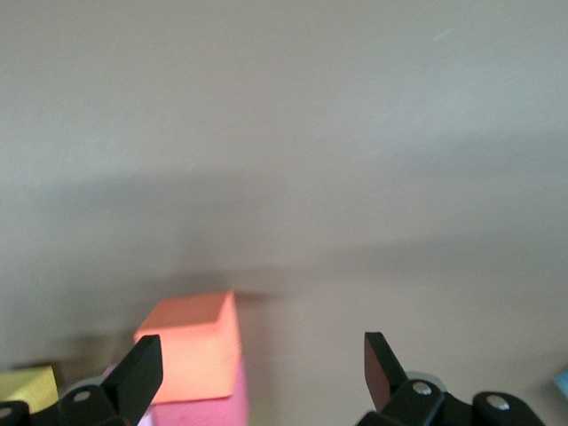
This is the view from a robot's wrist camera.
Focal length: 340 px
For this image, determine the depth of the surface at 475,252. Roughly is fine. Write numbers in words.
Thirty centimetres

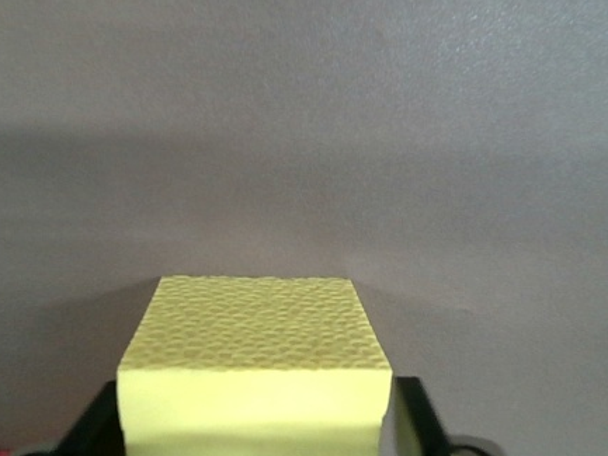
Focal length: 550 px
For this image, determine the depth of the surface at 450,201. Roughly is fine. Write numbers in words.
Seventeen centimetres

